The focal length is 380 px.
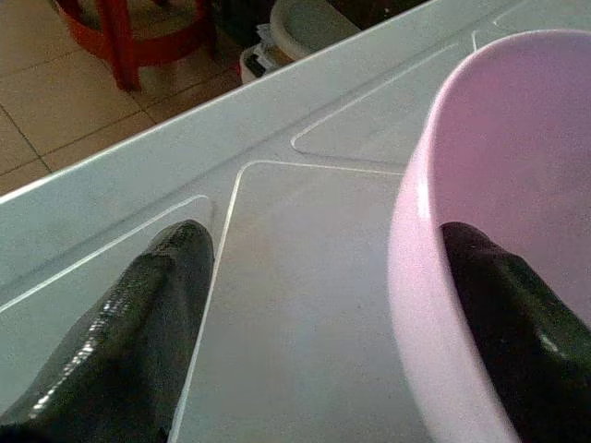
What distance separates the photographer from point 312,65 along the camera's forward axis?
6.34 inches

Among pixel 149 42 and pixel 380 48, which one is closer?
pixel 380 48

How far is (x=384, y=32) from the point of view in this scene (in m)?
0.187

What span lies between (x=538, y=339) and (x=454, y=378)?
0.052 ft

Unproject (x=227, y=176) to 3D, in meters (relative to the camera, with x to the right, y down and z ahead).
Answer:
(-0.023, -0.014, 0.125)

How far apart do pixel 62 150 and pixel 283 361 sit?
0.984m

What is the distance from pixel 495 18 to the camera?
0.712ft

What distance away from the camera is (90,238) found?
103 mm

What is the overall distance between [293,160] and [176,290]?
0.074 m

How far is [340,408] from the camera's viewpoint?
3.84 inches

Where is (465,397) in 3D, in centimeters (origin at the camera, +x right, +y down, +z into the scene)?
(3.0, 3.2, 6.6)

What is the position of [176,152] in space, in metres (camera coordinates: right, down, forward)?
(-0.040, -0.022, 0.124)

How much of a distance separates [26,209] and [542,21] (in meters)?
0.284

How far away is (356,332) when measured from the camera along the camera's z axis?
4.29 inches

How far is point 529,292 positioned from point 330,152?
8.9 cm

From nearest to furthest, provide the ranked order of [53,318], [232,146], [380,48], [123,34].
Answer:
[53,318], [232,146], [380,48], [123,34]

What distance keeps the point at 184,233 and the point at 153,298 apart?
2.9cm

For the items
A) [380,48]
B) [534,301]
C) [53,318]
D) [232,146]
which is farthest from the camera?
[380,48]

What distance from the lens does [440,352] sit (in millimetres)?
69

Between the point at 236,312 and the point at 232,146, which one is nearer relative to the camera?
the point at 236,312

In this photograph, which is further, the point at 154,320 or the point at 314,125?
the point at 314,125

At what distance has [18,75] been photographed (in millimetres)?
959

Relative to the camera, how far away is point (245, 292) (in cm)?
10.7
